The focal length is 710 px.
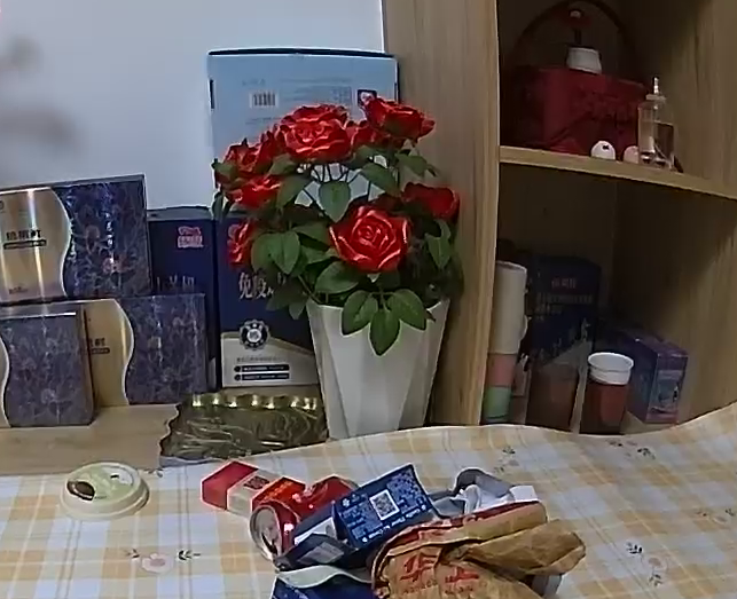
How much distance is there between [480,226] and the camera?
31.56 inches

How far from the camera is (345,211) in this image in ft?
2.366

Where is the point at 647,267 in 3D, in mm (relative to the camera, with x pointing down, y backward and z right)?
(-75, -1136, 475)

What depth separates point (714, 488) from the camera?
2.635ft

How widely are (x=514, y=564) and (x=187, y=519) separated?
1.108ft

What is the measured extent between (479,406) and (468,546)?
400mm

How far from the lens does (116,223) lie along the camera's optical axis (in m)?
0.884

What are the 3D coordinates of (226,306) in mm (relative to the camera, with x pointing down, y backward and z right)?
(9, -1016, -205)

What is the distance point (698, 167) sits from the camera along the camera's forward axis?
0.986 m

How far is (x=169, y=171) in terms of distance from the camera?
41.51 inches

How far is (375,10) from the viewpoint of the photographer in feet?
3.536

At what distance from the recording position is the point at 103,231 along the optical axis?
881mm

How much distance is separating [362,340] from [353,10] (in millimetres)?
571

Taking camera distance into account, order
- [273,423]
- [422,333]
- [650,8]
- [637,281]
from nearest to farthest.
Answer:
[422,333], [273,423], [650,8], [637,281]

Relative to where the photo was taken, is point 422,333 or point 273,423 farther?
point 273,423

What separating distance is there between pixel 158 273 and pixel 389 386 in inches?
14.80

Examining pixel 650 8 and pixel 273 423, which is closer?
pixel 273 423
